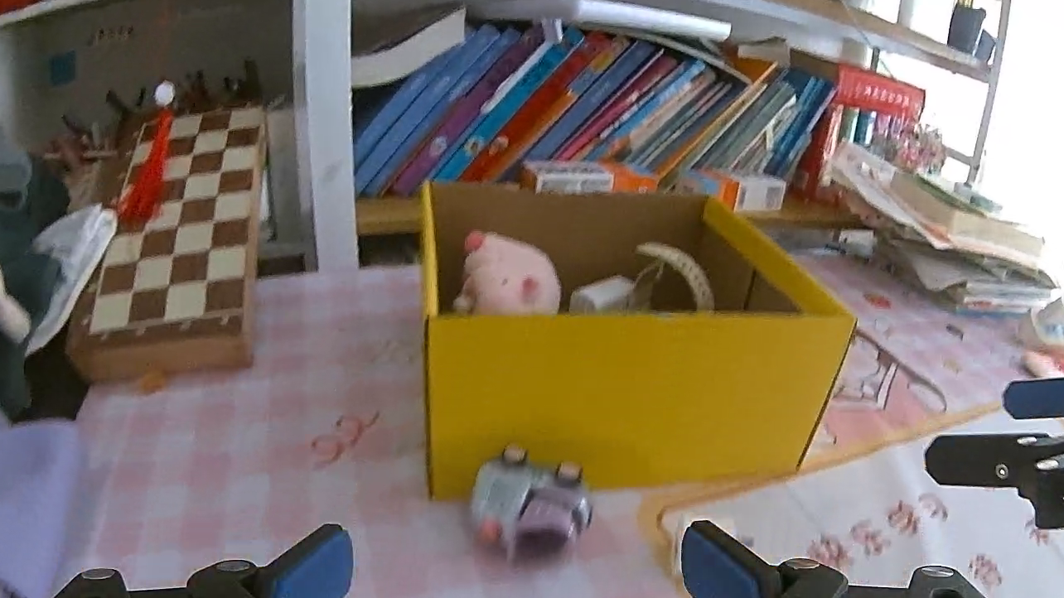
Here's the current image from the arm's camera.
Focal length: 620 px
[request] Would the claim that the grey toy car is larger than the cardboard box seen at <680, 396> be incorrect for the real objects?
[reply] Yes
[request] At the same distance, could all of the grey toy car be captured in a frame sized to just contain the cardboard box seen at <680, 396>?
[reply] Yes
